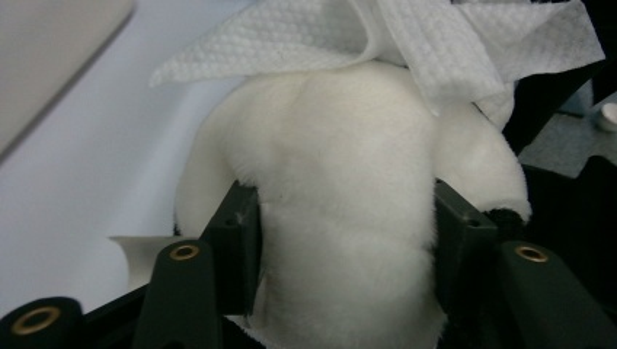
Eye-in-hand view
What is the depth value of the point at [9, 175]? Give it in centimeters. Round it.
21 centimeters
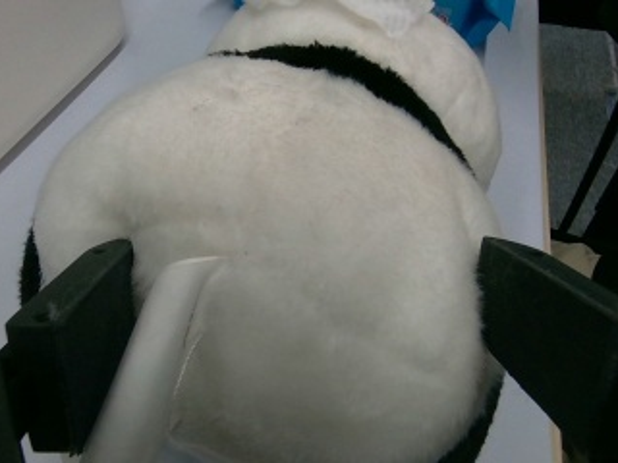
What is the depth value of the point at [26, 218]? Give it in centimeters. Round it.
23 centimeters
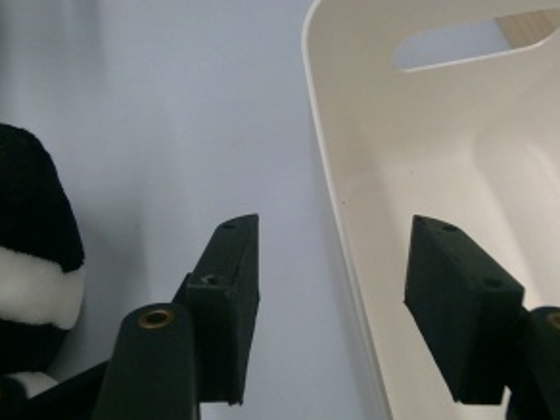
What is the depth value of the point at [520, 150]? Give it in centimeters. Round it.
27 centimeters
